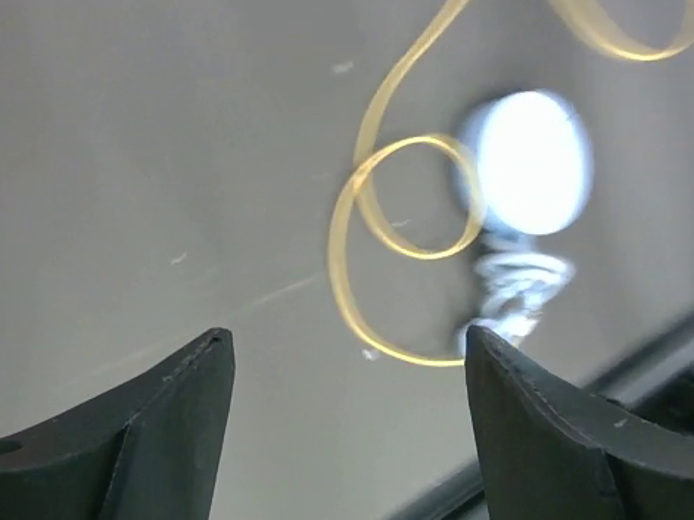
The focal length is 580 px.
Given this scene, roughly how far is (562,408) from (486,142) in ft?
1.046

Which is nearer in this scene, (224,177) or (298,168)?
(224,177)

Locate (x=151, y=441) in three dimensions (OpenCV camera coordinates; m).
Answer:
(-0.031, 0.028, 0.089)

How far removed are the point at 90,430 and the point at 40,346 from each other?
0.244 meters

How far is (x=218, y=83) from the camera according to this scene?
32.7 cm

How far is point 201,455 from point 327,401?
0.264 meters

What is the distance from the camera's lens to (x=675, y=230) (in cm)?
54.2

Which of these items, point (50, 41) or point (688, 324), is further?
point (688, 324)

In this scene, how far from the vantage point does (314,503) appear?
14.85 inches

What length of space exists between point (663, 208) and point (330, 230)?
1.132ft

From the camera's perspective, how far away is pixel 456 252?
1.369 ft

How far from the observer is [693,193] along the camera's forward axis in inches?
21.70

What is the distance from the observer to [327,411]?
1.234 feet

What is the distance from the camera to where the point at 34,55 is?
282mm

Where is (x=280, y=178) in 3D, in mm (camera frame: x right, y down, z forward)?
(-40, -49, 349)

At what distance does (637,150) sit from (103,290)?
0.449m

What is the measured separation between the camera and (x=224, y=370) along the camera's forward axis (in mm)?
139

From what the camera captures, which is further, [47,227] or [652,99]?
[652,99]

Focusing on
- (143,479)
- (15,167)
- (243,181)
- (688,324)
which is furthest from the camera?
(688,324)

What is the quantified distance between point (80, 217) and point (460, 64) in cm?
27.0

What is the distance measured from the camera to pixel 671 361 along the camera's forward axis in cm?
54.8

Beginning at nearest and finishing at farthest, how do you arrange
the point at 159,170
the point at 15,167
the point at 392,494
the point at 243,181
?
1. the point at 15,167
2. the point at 159,170
3. the point at 243,181
4. the point at 392,494

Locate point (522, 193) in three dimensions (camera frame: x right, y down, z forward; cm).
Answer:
(12.2, -4.6, 40.0)
